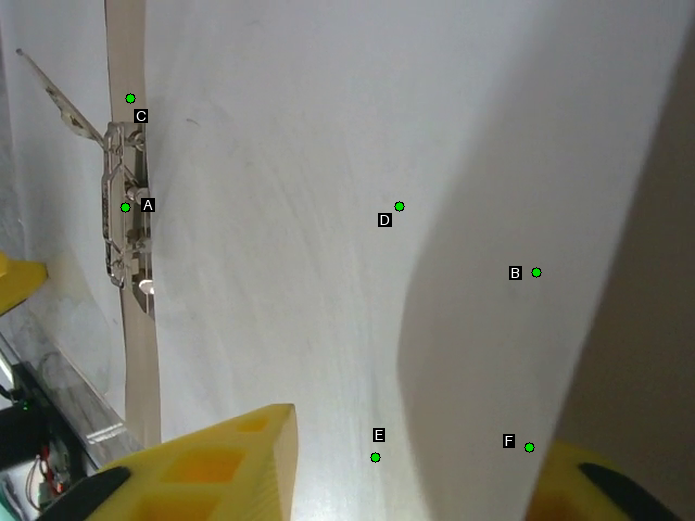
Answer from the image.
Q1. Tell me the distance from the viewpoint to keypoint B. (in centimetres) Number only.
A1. 9.5

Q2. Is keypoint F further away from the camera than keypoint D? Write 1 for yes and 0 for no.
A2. 0

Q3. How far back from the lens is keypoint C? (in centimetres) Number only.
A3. 21.0

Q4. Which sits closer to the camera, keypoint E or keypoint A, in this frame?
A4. keypoint E

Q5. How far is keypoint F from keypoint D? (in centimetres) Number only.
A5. 6.8

